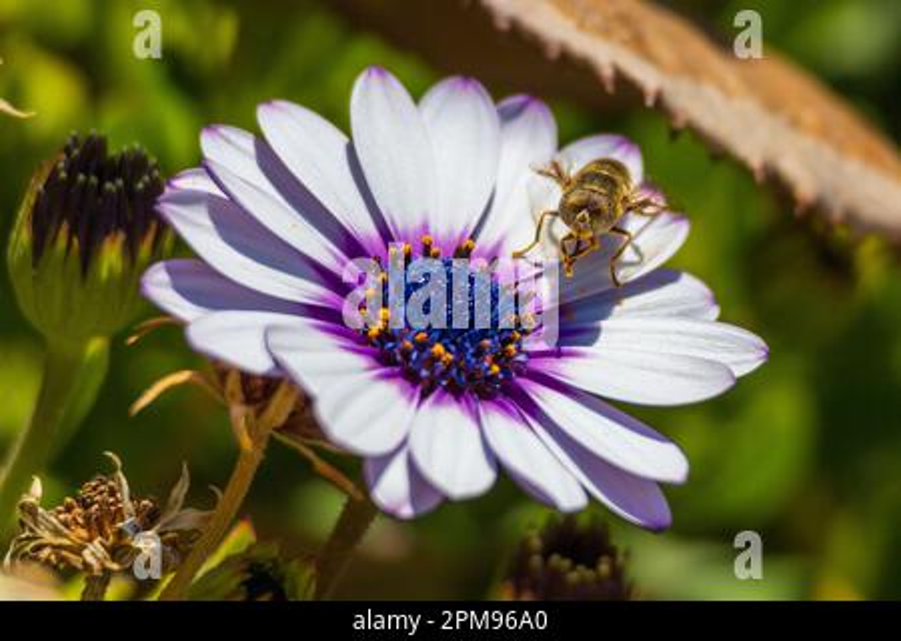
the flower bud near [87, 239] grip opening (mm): 14
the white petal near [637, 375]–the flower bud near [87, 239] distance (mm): 53
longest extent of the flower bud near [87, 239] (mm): 19
